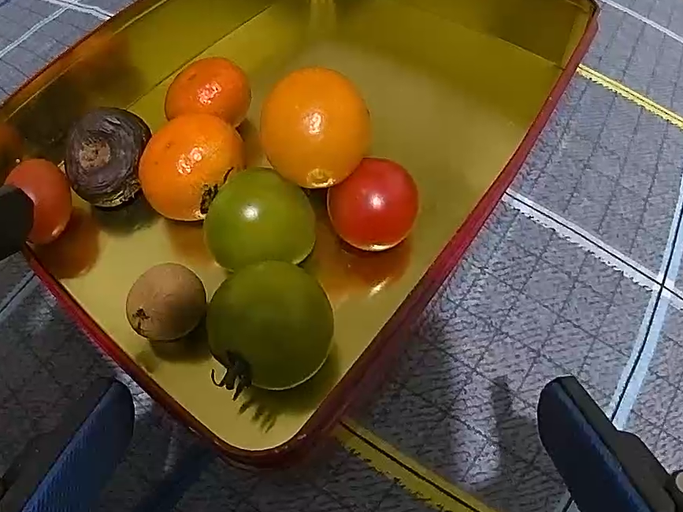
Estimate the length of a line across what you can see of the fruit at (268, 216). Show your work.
Physical span ~ 3.5 cm
Edge pixels: (204, 225), (313, 210)
Apparent span = sqrt((313 - 204)**2 + (225 - 210)**2) = 110 px
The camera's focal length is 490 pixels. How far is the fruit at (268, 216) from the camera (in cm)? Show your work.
Distance = focal length * physical span / apparent span = 490 * 3.5 / 110 = 15.6 cm
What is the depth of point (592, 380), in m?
0.141
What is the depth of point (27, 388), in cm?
14.5
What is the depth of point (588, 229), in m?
0.173
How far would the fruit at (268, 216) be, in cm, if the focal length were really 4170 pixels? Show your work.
Distance = focal length * physical span / apparent span = 4170 * 3.5 / 110 = 132.7 cm
